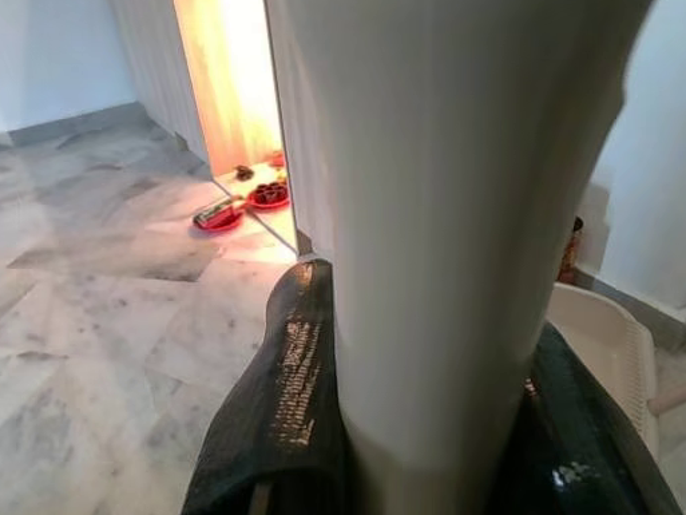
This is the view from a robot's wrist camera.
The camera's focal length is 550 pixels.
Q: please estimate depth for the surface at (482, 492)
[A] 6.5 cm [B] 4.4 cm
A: [A] 6.5 cm
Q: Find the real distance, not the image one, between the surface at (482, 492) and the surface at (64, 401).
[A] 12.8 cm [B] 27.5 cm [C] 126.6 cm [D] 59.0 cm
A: [C] 126.6 cm
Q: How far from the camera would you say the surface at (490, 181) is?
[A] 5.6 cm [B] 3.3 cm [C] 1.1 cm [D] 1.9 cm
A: [A] 5.6 cm
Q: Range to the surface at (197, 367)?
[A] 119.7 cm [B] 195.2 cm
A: [A] 119.7 cm
